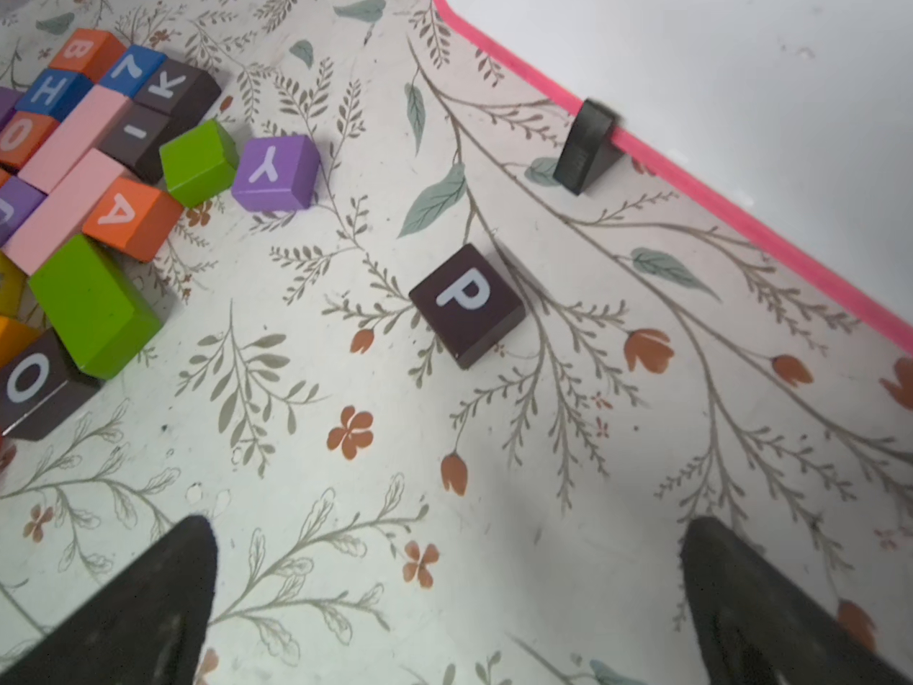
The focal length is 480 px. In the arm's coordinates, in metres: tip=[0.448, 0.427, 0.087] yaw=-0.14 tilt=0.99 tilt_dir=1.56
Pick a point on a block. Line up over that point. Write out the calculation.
Block: pixel (130, 215)
Spot straight below the gripper: (492, 556)
Offset right in the image ≈ -0.156 m
Offset up in the image ≈ 0.124 m
Image right, in the arm's axes = (cos(yaw), sin(yaw)) = (cos(-0.14), sin(-0.14)) = (0.990, -0.140)
Image up, in the arm's axes = (-sin(yaw), cos(yaw)) = (0.140, 0.990)
Move = offset right × image right + offset up × image up = -0.156 × (0.990, -0.140) + 0.124 × (0.140, 0.990) = (-0.137, 0.145) m
Target = tip + move = (0.448, 0.427) + (-0.137, 0.145) = (0.311, 0.572) m
Length of the move = √((-0.137)² + 0.145²) = 0.199 m
Lined up to begin with (within 0.02 m)? 0.199 ≥ 0.02, so no
